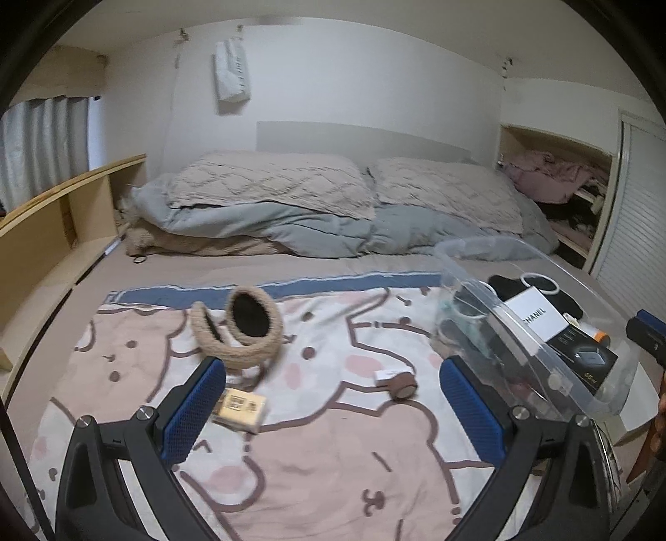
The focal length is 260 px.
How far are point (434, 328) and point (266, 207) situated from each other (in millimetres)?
551

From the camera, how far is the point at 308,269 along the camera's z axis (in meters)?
0.701

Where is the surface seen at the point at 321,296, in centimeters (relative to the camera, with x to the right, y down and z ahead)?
(-1.9, 2.1, 51.1)

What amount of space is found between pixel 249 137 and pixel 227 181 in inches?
16.32

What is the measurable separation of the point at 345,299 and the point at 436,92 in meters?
1.234

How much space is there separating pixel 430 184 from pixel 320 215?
45.4 centimetres

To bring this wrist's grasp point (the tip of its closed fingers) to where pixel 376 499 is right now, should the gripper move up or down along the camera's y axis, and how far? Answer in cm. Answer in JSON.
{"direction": "down", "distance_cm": 21.9}

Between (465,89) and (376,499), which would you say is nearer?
(376,499)

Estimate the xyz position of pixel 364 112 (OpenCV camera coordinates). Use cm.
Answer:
(15.6, -80.8, 98.9)

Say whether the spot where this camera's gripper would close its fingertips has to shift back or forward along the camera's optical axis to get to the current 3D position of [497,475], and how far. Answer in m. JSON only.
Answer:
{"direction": "back", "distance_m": 0.088}

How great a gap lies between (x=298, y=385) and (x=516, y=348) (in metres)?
0.315

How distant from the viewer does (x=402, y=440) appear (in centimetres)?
29.7

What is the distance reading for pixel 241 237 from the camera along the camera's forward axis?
28.91 inches

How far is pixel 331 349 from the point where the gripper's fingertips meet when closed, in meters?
0.310

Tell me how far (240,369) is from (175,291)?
0.310 meters

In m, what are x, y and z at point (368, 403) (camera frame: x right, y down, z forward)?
(0.056, 0.175, 0.352)

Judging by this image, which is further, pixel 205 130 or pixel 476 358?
pixel 205 130

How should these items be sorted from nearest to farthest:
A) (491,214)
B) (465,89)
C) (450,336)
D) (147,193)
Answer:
(450,336) → (147,193) → (491,214) → (465,89)

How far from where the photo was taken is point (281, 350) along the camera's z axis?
0.420 meters

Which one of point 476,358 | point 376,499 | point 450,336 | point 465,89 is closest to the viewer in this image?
point 376,499

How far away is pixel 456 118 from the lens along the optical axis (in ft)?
3.444

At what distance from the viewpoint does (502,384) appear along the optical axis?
281 millimetres

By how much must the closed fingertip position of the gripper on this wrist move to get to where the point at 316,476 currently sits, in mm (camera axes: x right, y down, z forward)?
(-16, 198, 119)

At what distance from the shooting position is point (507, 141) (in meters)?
1.123

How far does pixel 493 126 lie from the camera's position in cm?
108.8

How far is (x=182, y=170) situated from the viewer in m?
0.717
